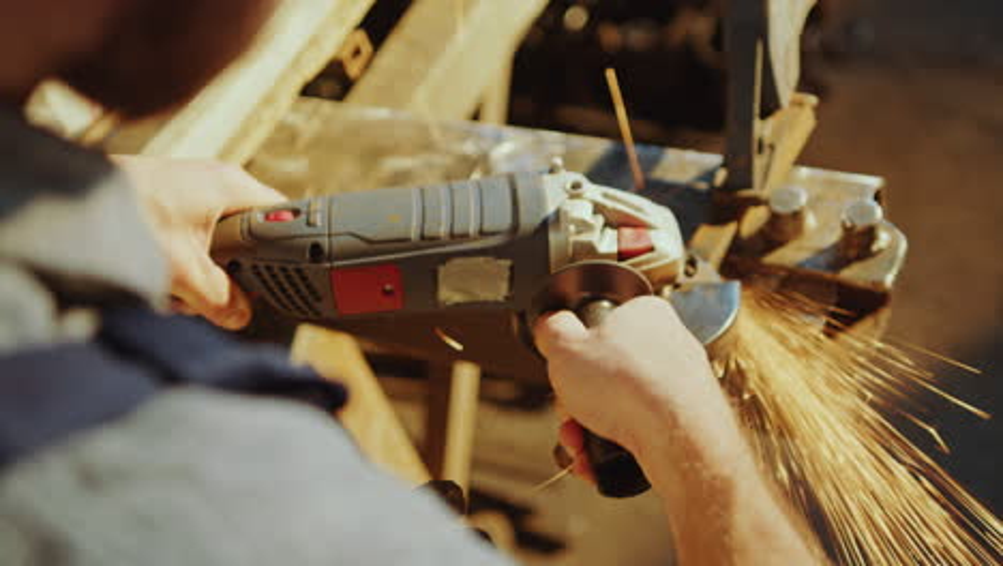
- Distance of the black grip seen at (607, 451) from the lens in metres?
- About 0.812 m from the camera.
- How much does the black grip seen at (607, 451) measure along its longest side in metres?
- It's about 0.120 m long.
